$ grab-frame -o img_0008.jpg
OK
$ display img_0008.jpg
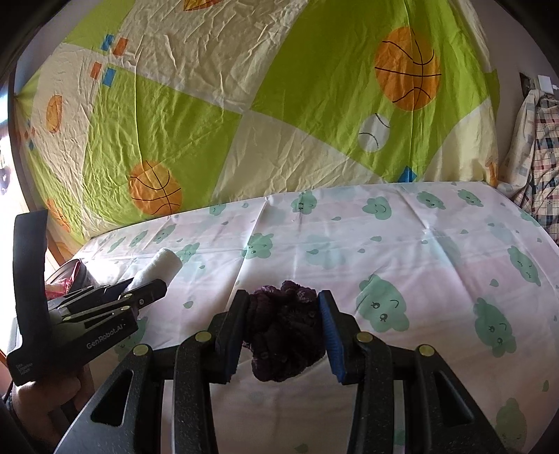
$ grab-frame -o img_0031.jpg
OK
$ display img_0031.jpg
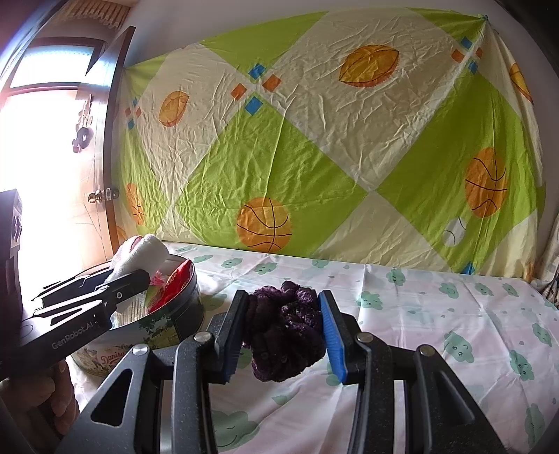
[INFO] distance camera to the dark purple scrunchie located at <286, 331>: 101 mm
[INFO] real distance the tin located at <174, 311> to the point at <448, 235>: 523 mm
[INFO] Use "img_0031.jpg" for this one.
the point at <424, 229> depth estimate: 397 mm
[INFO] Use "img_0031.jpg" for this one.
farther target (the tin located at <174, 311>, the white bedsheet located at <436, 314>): the white bedsheet
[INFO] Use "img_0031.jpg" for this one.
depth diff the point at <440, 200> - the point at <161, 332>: 175 mm
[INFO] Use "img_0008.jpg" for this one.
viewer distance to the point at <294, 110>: 307 mm
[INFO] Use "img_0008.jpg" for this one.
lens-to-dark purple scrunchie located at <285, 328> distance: 103 mm
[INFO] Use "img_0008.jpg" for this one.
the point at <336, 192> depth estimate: 356 mm
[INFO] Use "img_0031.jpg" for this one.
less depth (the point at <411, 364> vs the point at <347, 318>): the point at <411, 364>
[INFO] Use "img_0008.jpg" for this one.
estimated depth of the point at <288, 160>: 368 mm
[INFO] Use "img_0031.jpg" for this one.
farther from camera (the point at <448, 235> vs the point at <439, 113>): the point at <448, 235>
